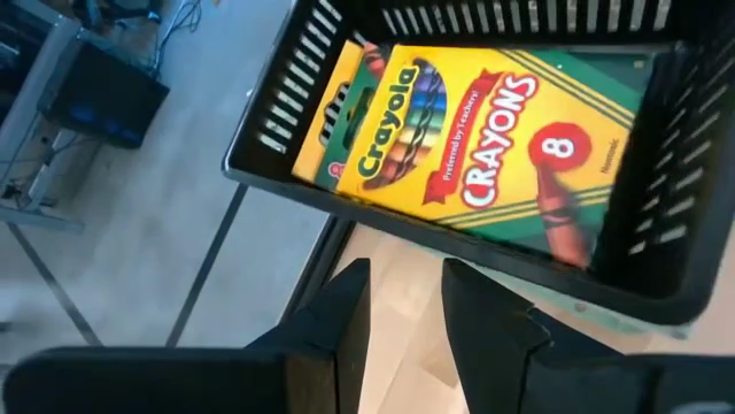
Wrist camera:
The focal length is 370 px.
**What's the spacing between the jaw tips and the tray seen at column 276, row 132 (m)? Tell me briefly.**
0.092 m from the fingertips.

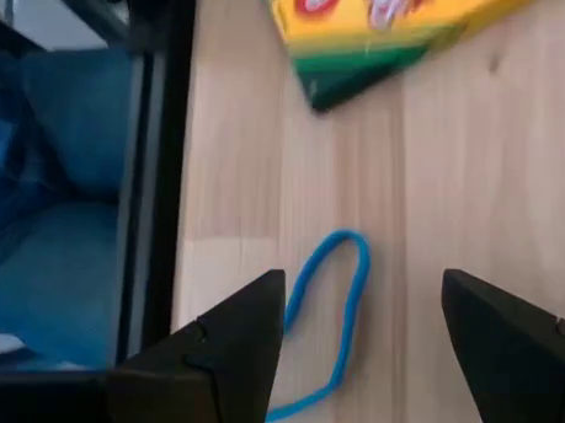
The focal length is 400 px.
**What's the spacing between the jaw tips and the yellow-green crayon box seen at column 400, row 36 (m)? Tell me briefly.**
0.084 m from the fingertips.

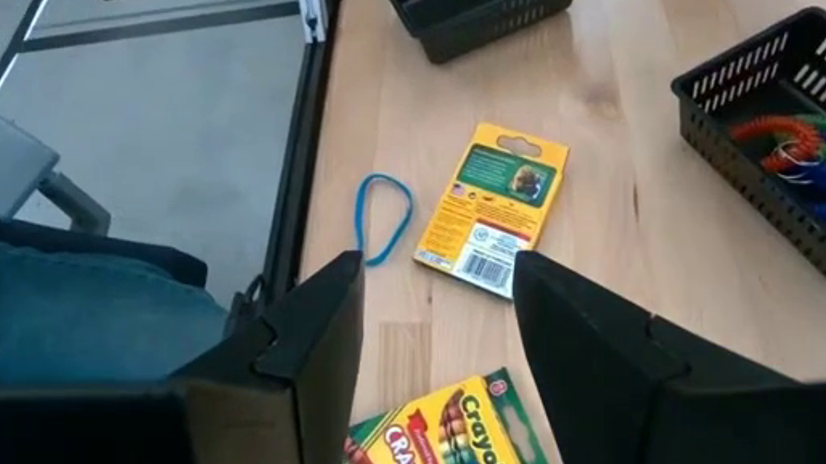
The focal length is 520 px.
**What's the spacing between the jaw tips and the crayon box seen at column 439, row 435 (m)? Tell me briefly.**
0.225 m from the fingertips.

